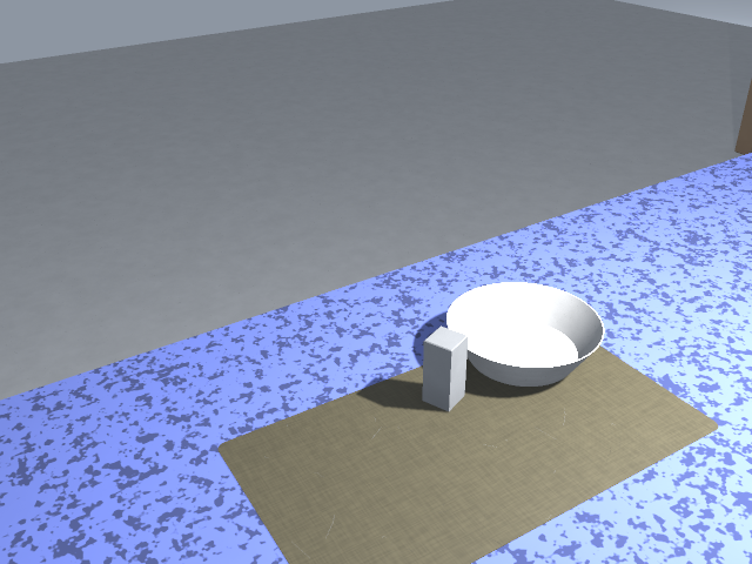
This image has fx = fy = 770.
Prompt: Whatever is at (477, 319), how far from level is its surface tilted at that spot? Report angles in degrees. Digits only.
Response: 59

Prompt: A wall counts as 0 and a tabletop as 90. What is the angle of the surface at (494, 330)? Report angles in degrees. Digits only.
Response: 90

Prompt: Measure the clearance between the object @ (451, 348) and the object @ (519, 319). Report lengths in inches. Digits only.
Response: 0.6

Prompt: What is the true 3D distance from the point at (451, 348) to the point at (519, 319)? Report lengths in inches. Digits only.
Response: 6.7

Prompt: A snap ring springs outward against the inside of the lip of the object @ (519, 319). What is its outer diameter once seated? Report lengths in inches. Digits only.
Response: 5.7

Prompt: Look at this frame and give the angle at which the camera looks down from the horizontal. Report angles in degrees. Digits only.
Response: 30

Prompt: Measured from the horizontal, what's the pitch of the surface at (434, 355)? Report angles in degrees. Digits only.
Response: 90

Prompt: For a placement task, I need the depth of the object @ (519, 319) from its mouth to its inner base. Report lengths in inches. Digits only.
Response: 1.3

